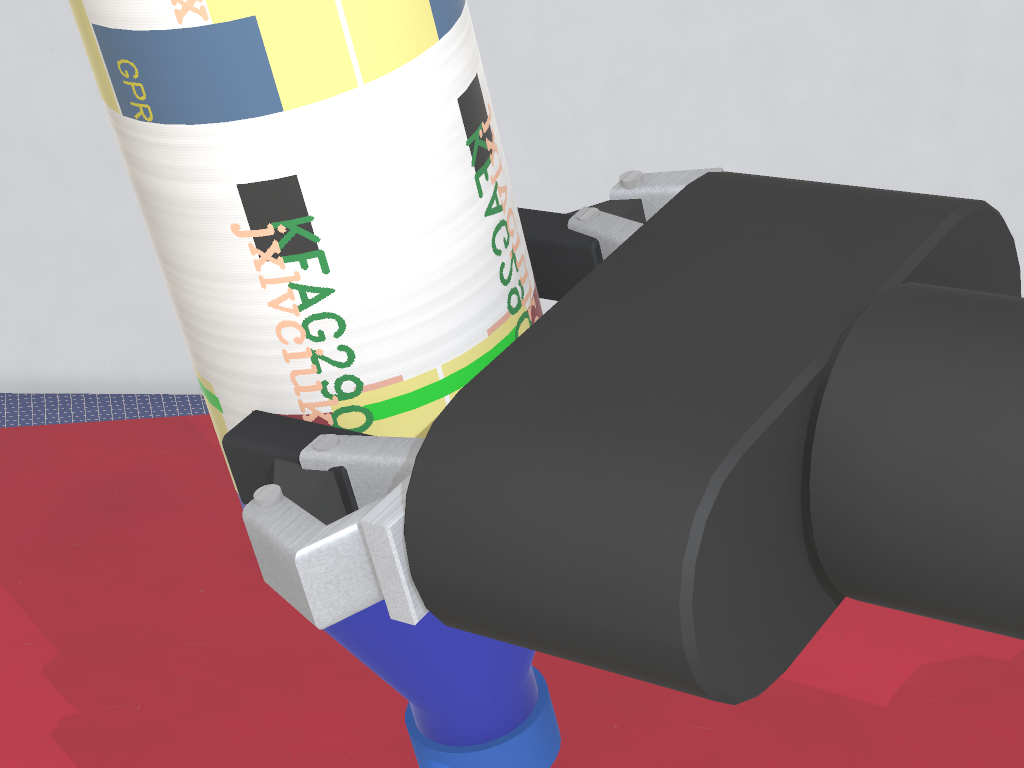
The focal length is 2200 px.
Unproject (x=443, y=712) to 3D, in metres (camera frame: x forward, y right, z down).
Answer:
(0.434, -0.014, 0.065)

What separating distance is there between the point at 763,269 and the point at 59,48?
9.634 feet

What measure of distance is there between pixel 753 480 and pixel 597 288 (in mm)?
57

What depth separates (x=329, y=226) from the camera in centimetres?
35.8

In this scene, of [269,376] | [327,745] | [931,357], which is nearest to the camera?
[931,357]

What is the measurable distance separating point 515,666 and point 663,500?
0.125 metres

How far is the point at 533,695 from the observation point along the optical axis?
444 millimetres

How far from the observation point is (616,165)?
3.215m

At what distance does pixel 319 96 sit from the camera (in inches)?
13.68

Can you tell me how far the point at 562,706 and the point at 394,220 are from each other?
0.363 metres

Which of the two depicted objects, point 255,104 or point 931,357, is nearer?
point 931,357

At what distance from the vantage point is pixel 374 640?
0.408 m

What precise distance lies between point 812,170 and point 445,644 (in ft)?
9.394

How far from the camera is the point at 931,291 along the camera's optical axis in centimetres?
33.2

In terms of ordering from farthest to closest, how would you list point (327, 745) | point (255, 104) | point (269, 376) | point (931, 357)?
point (327, 745), point (269, 376), point (255, 104), point (931, 357)

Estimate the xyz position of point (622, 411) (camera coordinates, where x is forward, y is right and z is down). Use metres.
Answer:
(0.327, 0.016, 0.004)

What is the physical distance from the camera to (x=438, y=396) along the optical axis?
0.378 m

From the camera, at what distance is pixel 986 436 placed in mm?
307

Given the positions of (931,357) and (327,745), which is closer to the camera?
(931,357)

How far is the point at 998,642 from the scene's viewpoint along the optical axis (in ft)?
2.443

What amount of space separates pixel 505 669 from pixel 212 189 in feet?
0.396

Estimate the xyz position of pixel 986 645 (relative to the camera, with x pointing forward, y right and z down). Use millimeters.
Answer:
(742, 160, 88)

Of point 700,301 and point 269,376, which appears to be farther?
point 269,376
